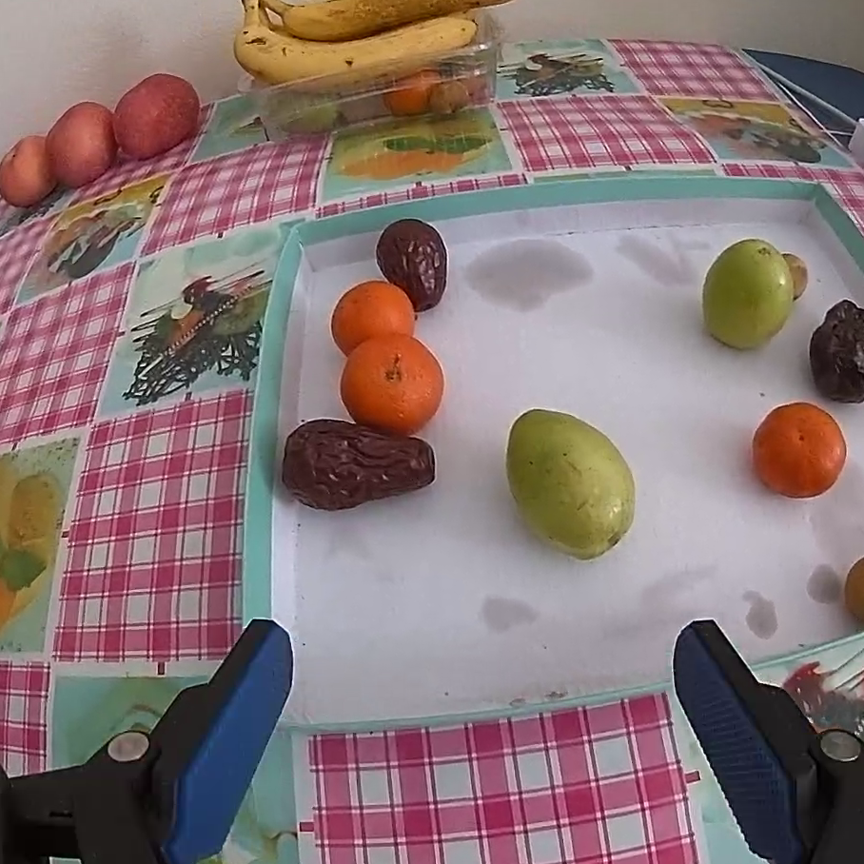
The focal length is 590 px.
Looking at the oval green fruit at <568, 478>, how wide is it in centimeters? A rough figure will do. About 5 cm.
What's the camera depth reading for the orange at <795, 443> in centimeters? A rough figure will do. About 19 cm.
